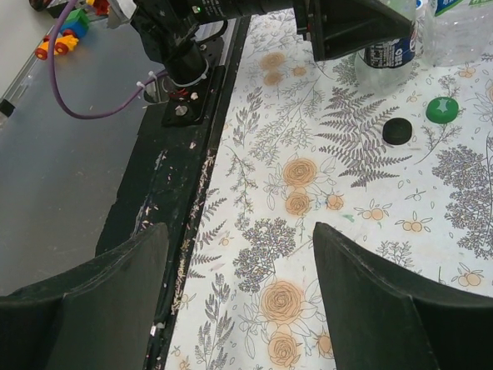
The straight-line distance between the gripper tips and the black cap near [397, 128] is 10.9 in.
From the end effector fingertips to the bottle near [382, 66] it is 12.2 in.
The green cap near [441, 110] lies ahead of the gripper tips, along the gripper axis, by 8.1 in.
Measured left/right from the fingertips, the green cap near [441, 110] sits 8.4 in to the right.
